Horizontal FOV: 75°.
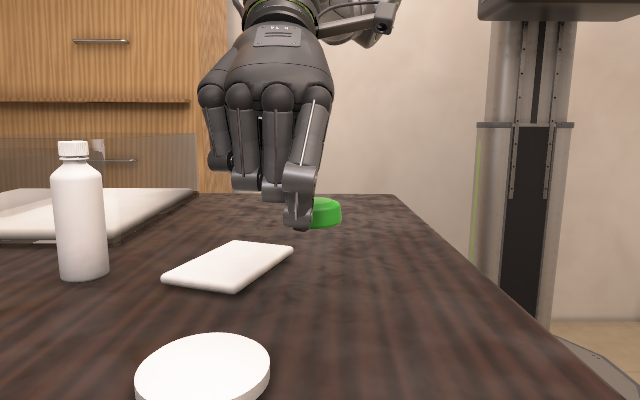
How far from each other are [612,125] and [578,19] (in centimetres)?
109.2

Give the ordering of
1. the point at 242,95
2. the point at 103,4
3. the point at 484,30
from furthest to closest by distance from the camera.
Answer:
the point at 484,30 → the point at 103,4 → the point at 242,95

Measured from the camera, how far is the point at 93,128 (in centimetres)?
136.3

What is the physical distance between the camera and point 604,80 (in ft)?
6.00

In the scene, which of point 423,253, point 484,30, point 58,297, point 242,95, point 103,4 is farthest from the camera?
point 484,30

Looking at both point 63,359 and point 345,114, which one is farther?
point 345,114

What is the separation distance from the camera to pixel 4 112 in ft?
4.43

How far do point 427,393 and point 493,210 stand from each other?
100.9 cm

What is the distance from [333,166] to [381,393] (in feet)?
5.49

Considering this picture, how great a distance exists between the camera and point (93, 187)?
1.259 ft

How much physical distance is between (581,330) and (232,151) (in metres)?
2.17

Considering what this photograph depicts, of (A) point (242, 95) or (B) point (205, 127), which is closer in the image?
(A) point (242, 95)

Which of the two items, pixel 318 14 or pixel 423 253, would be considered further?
pixel 423 253

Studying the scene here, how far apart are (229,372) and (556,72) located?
1.16m

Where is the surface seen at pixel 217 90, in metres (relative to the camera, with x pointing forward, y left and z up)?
(0.275, 0.067, 0.072)

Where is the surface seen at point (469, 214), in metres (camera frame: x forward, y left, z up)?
(1.927, -0.688, -0.067)

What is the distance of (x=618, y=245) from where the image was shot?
6.431 ft

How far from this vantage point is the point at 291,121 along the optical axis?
0.883 ft

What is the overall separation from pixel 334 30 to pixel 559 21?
95.5 cm

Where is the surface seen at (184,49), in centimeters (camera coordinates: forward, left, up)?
(132.3, 42.8, 47.6)

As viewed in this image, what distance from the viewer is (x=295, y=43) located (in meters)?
0.30

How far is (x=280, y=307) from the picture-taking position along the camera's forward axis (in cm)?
34.0

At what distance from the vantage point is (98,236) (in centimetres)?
39.2
